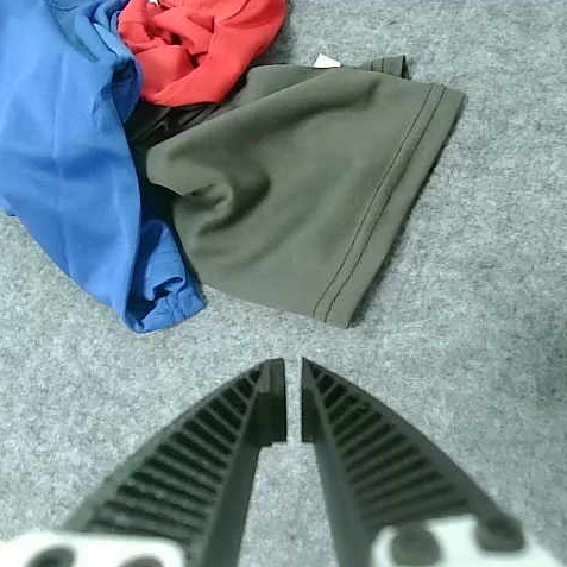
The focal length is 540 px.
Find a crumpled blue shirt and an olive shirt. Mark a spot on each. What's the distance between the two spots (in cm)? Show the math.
Crumpled blue shirt: at (44, 139), depth ≈ 28.0 cm
Olive shirt: at (294, 197), depth ≈ 29.4 cm
Gap across the image ≈ 13.2 cm
Depth gap = 29.4 − 28.0 = 1.4 cm
Total distance = √(gap across the image² + depth gap²) = √(13.2² + 1.4²) = 13.3 cm
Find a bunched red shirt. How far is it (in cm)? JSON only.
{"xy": [203, 39], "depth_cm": 30.6}
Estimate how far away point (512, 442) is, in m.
0.24
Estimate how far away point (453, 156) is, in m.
0.28
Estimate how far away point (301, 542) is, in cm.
25.7
